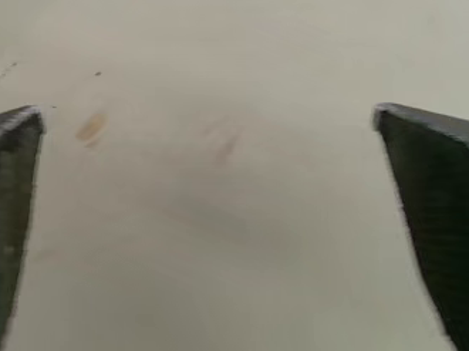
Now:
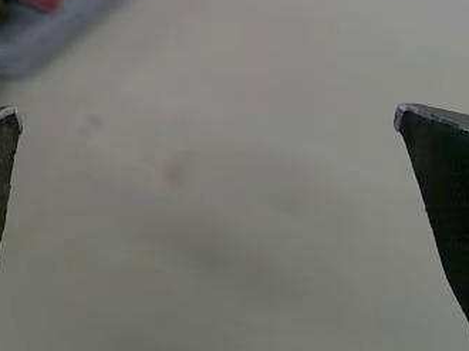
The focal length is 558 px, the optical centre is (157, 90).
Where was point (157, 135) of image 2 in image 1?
[68, 90]
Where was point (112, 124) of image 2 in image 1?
[16, 81]
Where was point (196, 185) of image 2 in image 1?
[116, 144]
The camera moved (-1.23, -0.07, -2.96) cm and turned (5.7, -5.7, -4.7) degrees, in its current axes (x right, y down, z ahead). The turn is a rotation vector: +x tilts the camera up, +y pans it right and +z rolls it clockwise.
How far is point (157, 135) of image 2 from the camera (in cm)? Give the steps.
Match in image 1: (68, 90)
Lens distortion: small
With the camera's turn undone = (68, 90) rotated by (-5.7, 5.7, 4.7) degrees = (122, 140)
Shift in x = 122 - 157 = -35 px
Pixels from centre = 122 - 157 = -35 px
Depth = (focal length · move right - pixels from centre · move ahead) / shift = (558 · (-1.23) - (-35) · (-2.96)) / (-35) = (-686.34 - 103.6) / (-35) = -789.94 / (-35) = 22.6 cm
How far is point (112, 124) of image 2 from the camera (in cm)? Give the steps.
Match in image 1: (16, 81)
Lens distortion: small
With the camera's turn undone = (16, 81) rotated by (-5.7, 5.7, 4.7) degrees = (72, 127)
Shift in x = 72 - 112 = -40 px
Pixels from centre = 72 - 157 = -85 px
Depth = (focal length · move right - pixels from centre · move ahead) / shift = (558 · (-1.23) - (-85) · (-2.96)) / (-40) = (-686.34 - 251.6) / (-40) = -937.94 / (-40) = 23.4 cm
